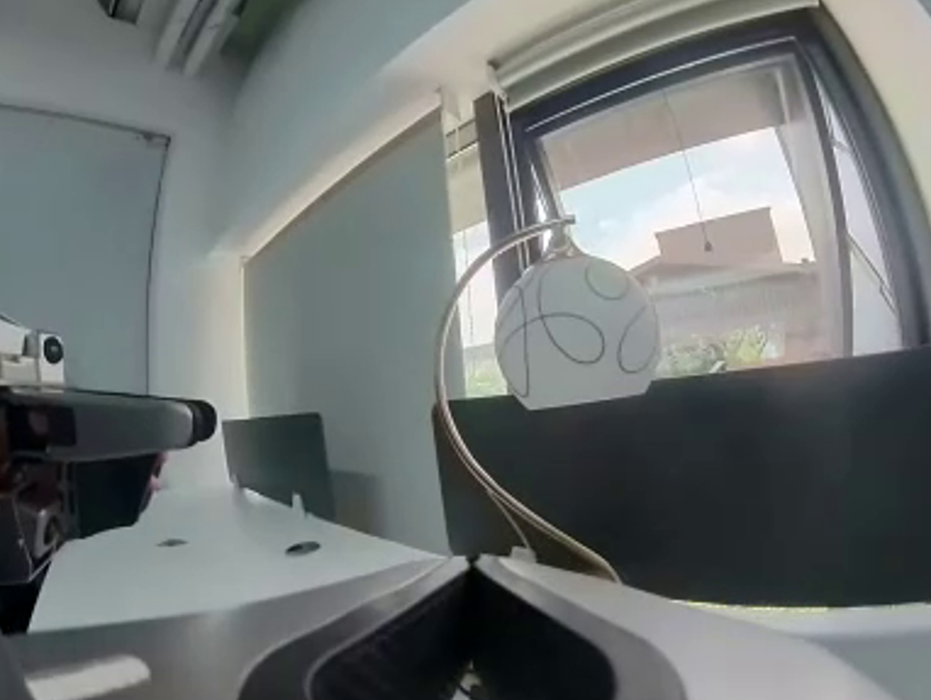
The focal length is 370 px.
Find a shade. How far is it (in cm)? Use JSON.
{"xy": [571, 335], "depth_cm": 23.3}
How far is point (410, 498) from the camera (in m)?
0.828
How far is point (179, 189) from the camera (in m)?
1.255
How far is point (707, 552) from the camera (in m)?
0.308
